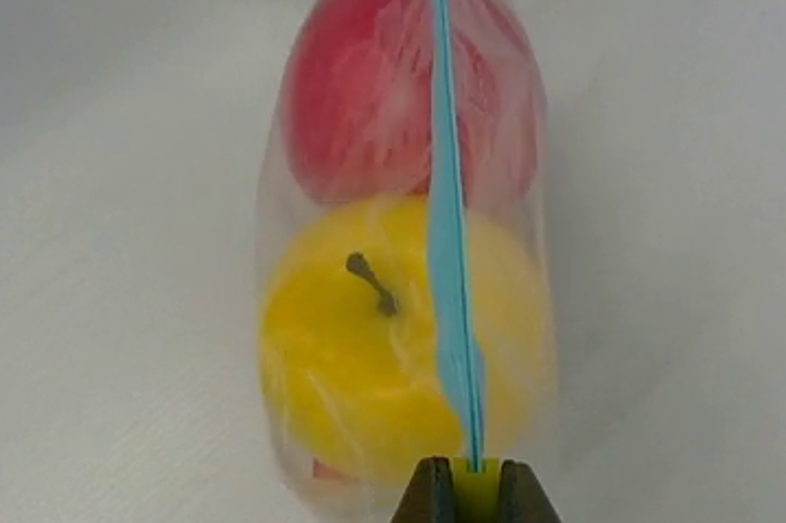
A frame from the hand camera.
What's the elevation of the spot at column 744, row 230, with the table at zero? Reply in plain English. Relative to the table, the height of the spot at column 744, row 230 is 0.0cm.
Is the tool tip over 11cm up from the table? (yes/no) Yes.
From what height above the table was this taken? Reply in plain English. The lens's height over the table is 33.1cm.
